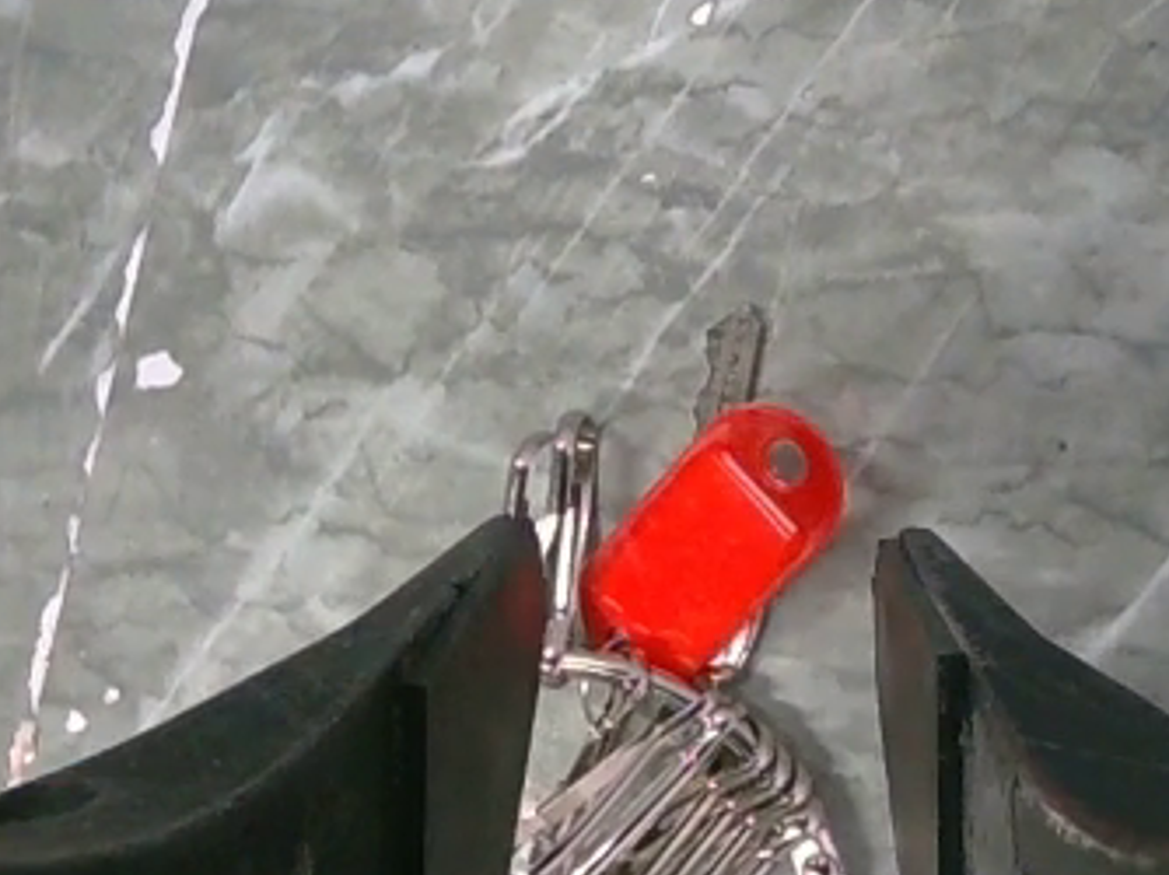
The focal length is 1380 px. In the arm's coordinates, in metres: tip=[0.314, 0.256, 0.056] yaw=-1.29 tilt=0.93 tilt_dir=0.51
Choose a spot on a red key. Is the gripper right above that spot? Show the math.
Red key: pixel (715, 530)
Spot straight below the gripper: (808, 518)
Error right in the picture ≈ -0.013 m
Error up in the picture ≈ -0.002 m
Picture right, in the arm's axes = (cos(yaw), sin(yaw)) = (cos(-1.29), sin(-1.29)) = (0.277, -0.961)
Picture up, in the arm's axes = (-sin(yaw), cos(yaw)) = (0.961, 0.277)
Move = error right × picture right + error up × picture up = -0.013 × (0.277, -0.961) + (-0.002) × (0.961, 0.277) = (-0.006, 0.012) m
Target = tip + move = (0.314, 0.256) + (-0.006, 0.012) = (0.308, 0.268) m
Length of the move = √((-0.006)² + 0.012²) = 0.013 m
Lined up (within 0.02 m)? 0.013 < 0.02, so yes
